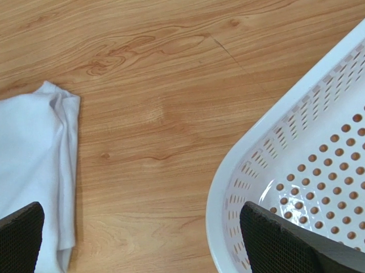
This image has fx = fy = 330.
In the pointing direction, the distance still to close between the jaws and the basket @ <314, 125> is 120mm.
The sideways correction needed to align the end effector with the basket @ <314, 125> is 141mm to the right.
